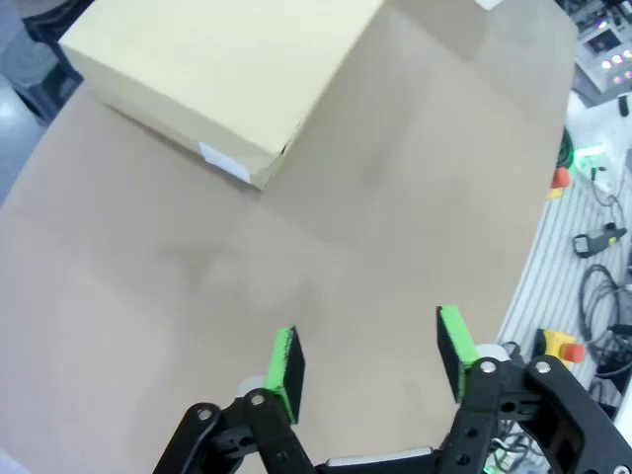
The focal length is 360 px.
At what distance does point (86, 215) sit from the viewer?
30.7 cm

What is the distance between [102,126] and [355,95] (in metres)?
0.289

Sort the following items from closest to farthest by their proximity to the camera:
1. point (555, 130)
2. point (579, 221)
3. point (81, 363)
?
1. point (81, 363)
2. point (555, 130)
3. point (579, 221)

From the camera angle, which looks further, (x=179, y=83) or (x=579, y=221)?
(x=579, y=221)

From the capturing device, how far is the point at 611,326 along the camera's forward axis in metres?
0.624

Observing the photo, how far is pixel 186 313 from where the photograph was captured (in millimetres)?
332

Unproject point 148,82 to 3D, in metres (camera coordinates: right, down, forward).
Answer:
(-0.128, -0.126, 0.219)

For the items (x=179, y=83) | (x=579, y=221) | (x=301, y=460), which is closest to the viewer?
(x=301, y=460)

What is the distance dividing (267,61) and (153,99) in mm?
94

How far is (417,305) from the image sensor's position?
398 mm

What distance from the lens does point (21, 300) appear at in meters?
0.281

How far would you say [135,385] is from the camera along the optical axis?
0.313 meters

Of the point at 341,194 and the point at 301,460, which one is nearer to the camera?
the point at 301,460

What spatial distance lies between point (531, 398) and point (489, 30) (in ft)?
1.979

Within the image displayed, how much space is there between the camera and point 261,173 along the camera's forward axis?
28.2 cm

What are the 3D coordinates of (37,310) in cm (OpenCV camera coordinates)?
(-30.0, 5.9, 28.6)

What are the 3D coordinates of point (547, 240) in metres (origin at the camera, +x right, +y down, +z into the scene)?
(0.450, -0.029, 0.622)

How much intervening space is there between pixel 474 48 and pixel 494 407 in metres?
0.548

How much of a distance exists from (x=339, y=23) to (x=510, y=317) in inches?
21.72

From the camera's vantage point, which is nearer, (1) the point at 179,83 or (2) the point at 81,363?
(1) the point at 179,83

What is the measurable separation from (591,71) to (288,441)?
2.583m

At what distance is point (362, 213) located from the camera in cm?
38.6

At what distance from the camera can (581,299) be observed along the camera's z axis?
63.6 centimetres
